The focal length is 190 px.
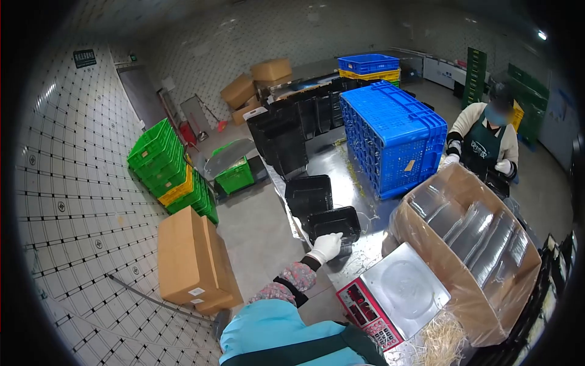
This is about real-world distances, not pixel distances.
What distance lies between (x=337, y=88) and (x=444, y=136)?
2.734 ft

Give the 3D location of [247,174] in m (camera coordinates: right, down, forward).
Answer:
(-0.561, -0.069, 1.945)

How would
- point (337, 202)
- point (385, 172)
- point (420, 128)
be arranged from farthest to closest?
point (337, 202) > point (385, 172) > point (420, 128)

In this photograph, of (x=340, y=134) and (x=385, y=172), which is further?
(x=340, y=134)

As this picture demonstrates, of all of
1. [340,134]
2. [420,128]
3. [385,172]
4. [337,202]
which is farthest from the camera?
[340,134]

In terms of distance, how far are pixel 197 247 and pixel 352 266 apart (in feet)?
3.329

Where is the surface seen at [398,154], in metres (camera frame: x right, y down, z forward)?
(0.386, -0.105, 0.658)

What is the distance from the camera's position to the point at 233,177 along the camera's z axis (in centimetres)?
188.7

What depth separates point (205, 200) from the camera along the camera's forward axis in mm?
1756

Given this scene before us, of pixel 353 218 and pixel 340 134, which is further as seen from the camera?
pixel 340 134

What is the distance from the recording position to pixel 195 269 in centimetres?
94.8

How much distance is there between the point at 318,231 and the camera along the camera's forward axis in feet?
2.422

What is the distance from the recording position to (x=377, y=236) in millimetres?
730

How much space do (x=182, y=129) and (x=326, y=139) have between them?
295.8 centimetres

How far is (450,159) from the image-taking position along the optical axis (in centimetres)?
79.6

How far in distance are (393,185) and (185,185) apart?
158.0 centimetres

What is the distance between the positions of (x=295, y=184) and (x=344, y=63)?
152.1cm

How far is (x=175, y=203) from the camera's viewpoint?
4.844 ft

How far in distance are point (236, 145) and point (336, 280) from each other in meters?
1.842

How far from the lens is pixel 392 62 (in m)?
1.478

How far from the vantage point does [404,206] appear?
58.6 cm

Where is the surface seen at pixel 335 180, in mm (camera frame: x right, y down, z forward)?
(190, -1, 978)
